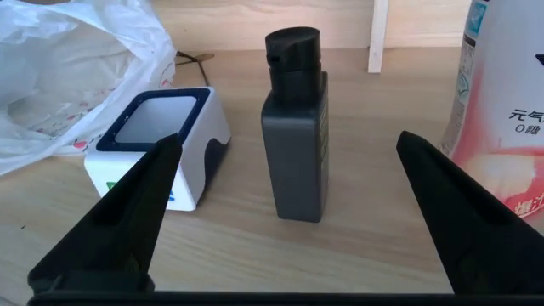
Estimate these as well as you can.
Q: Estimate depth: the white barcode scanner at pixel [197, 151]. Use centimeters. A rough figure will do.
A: 25 centimeters.
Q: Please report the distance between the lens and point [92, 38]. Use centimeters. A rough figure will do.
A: 51 centimeters.
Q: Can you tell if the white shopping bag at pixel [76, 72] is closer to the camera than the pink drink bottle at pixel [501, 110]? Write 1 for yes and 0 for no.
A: 0
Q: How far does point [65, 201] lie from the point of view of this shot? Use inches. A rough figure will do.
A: 12 inches.
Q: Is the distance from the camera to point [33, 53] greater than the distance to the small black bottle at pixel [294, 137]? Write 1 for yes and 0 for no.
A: 1
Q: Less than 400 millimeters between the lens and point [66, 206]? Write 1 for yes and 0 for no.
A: 1
